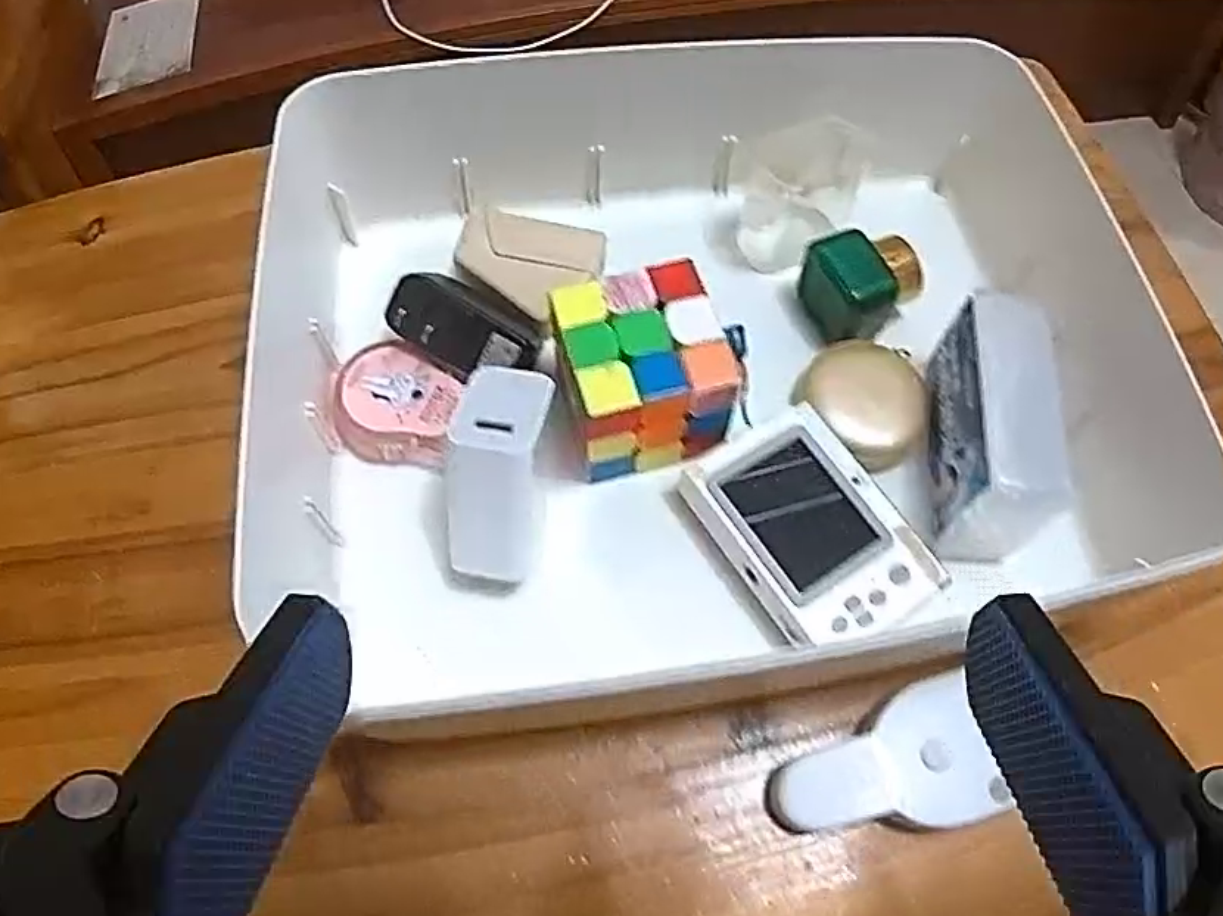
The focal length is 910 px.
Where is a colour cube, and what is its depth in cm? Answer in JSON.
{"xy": [650, 367], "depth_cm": 30.0}
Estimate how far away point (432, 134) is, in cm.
35.7
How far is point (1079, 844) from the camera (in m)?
0.075
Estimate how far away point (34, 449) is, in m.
0.326
